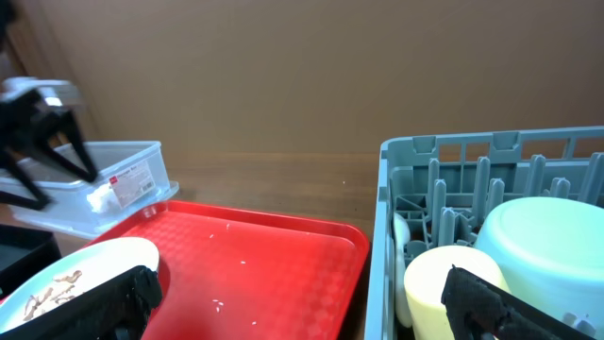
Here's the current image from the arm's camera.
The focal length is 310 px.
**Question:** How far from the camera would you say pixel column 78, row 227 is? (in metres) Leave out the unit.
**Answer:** 0.517

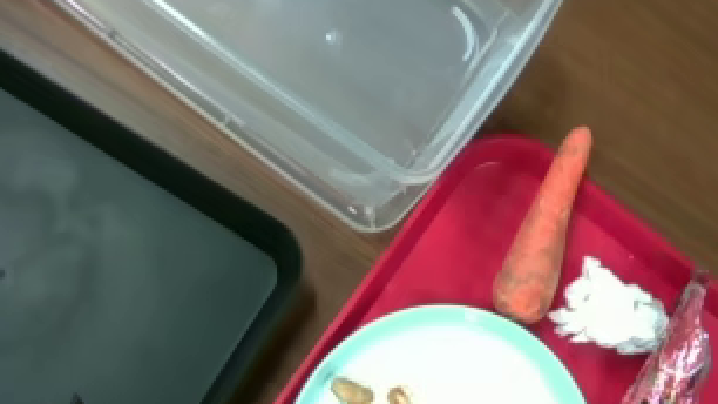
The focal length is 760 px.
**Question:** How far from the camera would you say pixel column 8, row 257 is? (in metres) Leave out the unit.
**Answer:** 0.424

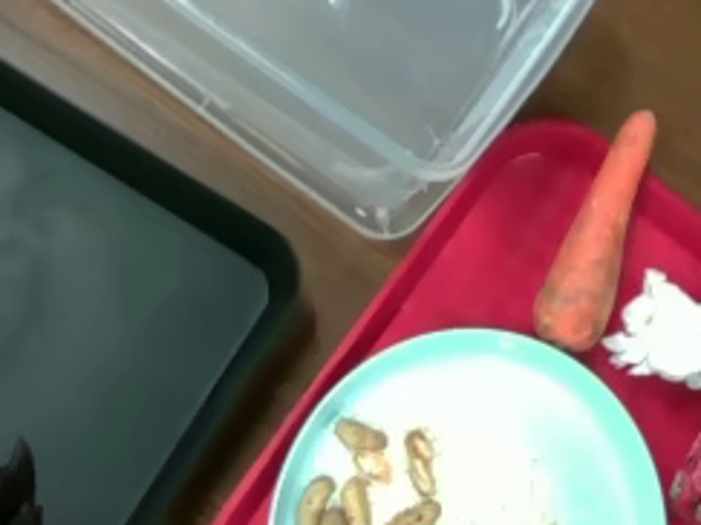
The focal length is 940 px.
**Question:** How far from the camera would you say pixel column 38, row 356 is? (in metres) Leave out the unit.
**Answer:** 0.427

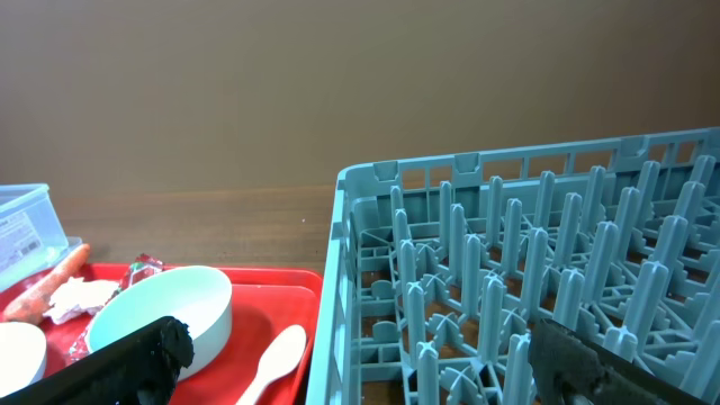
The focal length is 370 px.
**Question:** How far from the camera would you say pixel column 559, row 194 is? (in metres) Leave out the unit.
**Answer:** 0.414

